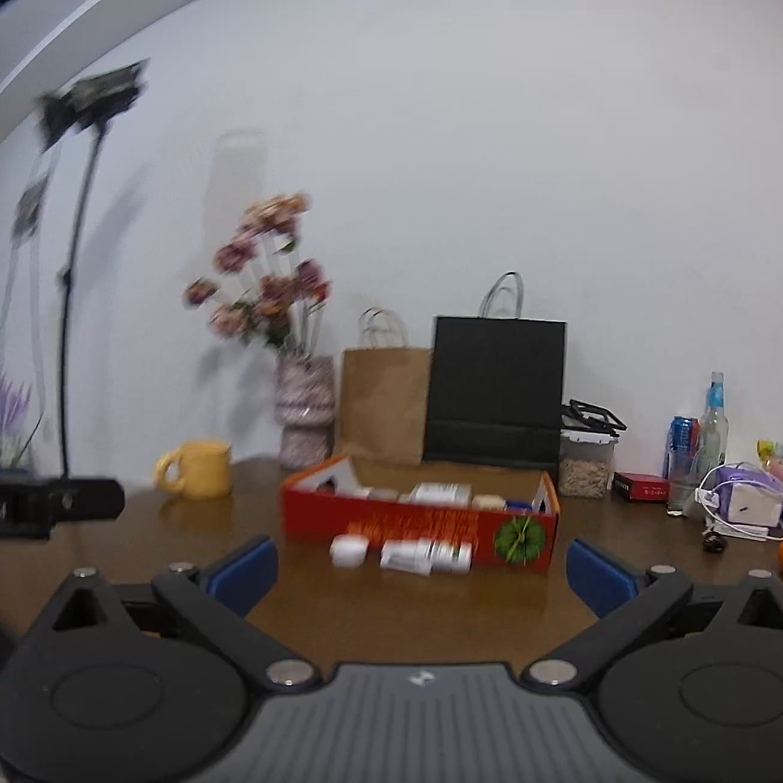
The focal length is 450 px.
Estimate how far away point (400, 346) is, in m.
0.97
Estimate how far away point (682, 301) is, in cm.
81.4
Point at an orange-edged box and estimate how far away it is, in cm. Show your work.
Pixel: (324, 504)
Opposite edges: (282, 496), (557, 522)
Size in pixels = √((557 - 282)² + (522 - 496)²) = 276 px
Actual size ≈ 32.5 cm
Depth = focal length · actual size / size in pixels = 450 · 32.5 / 276 = 53.0 cm
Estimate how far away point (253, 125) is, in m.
1.00
